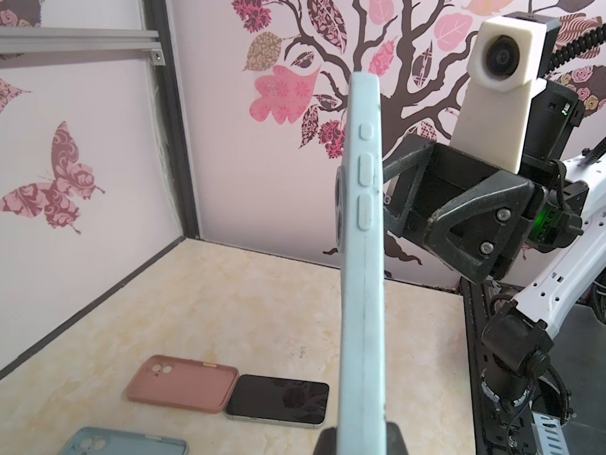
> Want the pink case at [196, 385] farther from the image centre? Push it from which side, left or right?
right
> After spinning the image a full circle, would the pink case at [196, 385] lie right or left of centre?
left
